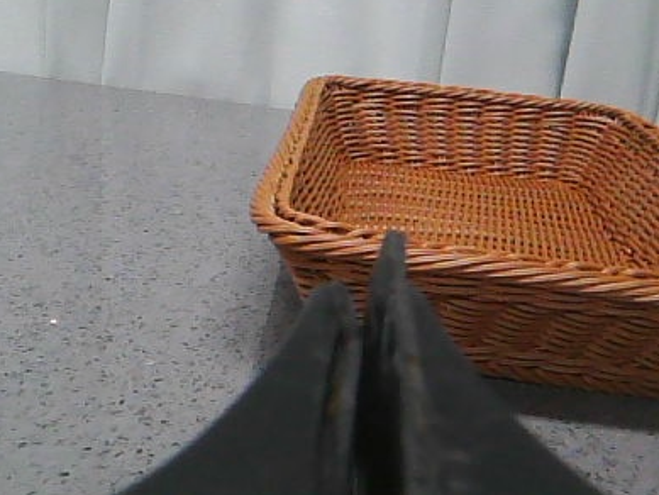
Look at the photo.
<question>The spot at pixel [480, 148] and the spot at pixel [314, 434]: which of them is farther from the lens?</question>
<answer>spot at pixel [480, 148]</answer>
<question>The spot at pixel [578, 207] and the spot at pixel [200, 36]: which of them is farther from the lens?</question>
<answer>spot at pixel [200, 36]</answer>
<question>The spot at pixel [434, 453] and the spot at pixel [400, 65]: which of them is farther from the lens?</question>
<answer>spot at pixel [400, 65]</answer>
<question>Report the point-to-point distance between the spot at pixel [117, 385] and the spot at pixel [578, 207]. Give it in centimetres.</question>
<answer>34.4</answer>
<question>Estimate depth: the spot at pixel [117, 385]. Give it in centimetres.</question>
<answer>32.1</answer>
